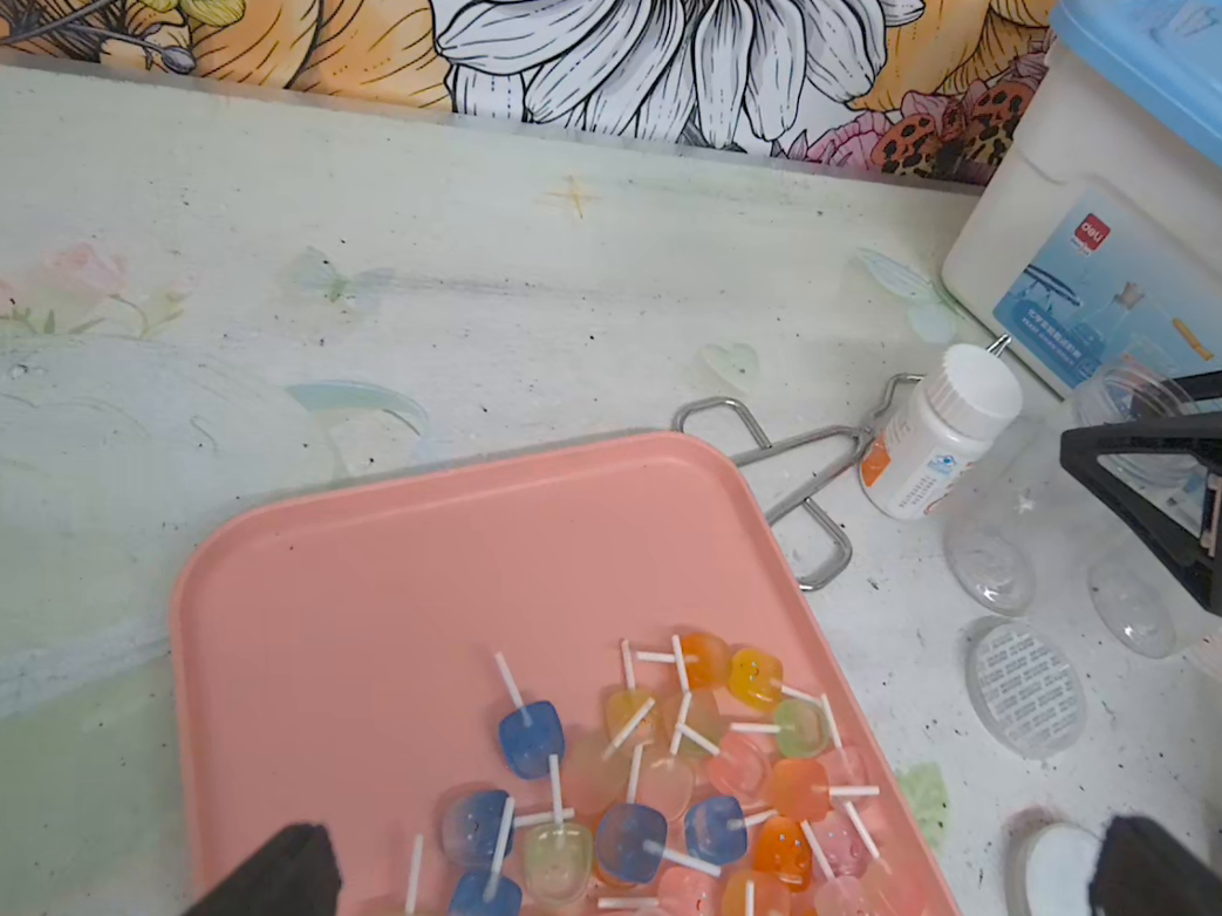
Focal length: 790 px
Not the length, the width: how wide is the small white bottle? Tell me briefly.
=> It measures about 0.041m.
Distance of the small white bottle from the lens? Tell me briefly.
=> Estimated at 0.360m.
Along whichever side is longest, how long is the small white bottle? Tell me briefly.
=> My estimate is 0.090m.
